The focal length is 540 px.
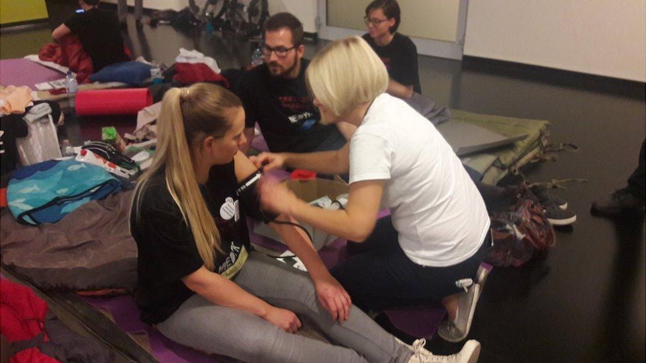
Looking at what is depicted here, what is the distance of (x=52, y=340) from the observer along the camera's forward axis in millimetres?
1433

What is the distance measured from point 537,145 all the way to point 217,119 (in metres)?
1.92

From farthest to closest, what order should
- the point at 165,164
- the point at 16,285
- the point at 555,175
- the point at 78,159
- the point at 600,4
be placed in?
the point at 600,4 > the point at 555,175 > the point at 78,159 > the point at 16,285 > the point at 165,164

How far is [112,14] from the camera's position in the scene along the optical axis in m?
2.36

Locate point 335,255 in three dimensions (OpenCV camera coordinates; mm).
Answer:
(41, 246, 1808)

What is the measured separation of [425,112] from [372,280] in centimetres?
126

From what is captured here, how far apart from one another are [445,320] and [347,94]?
0.79 metres

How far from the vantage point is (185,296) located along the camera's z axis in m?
1.33

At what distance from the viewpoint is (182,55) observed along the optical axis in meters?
3.54

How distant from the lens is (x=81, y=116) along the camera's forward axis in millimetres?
2709

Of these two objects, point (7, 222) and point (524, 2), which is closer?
point (7, 222)

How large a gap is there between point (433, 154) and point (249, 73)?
3.11ft

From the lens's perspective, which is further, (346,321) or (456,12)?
(456,12)

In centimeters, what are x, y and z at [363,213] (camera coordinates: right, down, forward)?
(9, 7, 119)

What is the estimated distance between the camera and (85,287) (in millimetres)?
1624

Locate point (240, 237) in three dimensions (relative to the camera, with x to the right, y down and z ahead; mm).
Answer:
(-222, 151, 1464)

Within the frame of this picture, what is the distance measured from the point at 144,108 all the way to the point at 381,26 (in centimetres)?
126

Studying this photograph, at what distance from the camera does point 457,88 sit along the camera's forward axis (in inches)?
141

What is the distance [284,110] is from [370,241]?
0.64 meters

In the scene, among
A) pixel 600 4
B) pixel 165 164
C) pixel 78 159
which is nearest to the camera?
pixel 165 164

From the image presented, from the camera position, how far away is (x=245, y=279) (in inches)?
56.9

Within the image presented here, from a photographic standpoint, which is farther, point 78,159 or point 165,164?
point 78,159

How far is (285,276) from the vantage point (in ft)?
4.67
